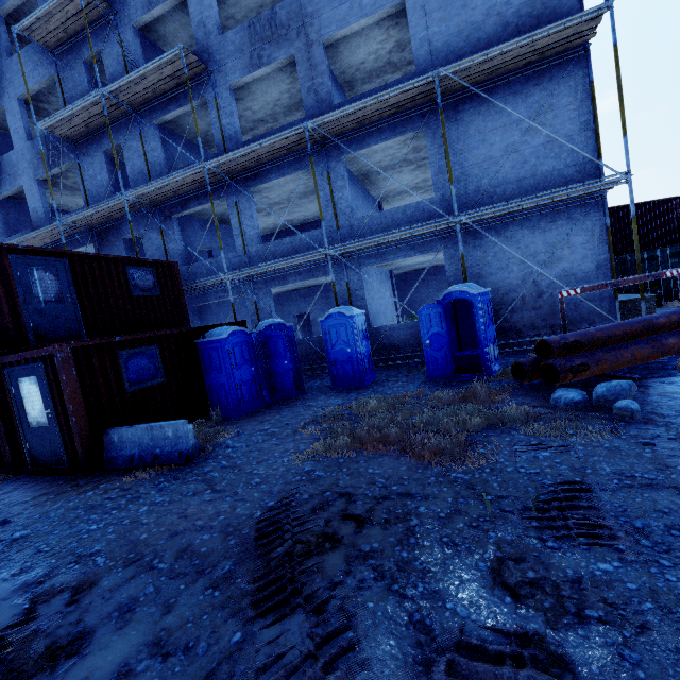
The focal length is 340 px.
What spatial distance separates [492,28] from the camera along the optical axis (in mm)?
10211

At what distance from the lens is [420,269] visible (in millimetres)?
22828

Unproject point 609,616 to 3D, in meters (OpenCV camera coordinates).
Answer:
(1.77, 1.81, 2.23)

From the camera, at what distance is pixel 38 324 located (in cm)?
830

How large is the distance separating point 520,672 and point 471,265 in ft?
35.3

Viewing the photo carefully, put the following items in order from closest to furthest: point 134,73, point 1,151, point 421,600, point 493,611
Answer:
point 493,611
point 421,600
point 134,73
point 1,151

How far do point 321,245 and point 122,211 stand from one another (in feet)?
30.7

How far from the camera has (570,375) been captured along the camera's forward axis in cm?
642

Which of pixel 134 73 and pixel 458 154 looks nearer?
pixel 458 154

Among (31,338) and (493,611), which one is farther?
(31,338)

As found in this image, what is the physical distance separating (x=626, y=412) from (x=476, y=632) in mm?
4238

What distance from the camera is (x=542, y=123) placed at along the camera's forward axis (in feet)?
33.2

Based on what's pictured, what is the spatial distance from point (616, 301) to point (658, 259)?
26.9ft

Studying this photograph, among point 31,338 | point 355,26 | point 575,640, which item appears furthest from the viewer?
point 355,26

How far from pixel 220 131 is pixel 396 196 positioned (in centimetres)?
980

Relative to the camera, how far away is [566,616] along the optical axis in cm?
229

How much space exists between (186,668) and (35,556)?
3.06 m

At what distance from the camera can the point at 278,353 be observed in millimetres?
9852

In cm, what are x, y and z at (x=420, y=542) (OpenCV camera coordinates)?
(76, 191, 322)

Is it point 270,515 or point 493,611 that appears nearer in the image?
point 493,611

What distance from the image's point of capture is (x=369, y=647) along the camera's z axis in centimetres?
234

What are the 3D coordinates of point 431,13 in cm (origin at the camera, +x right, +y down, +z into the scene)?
(289, -1026, 1068)

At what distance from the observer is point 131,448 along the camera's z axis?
22.0ft
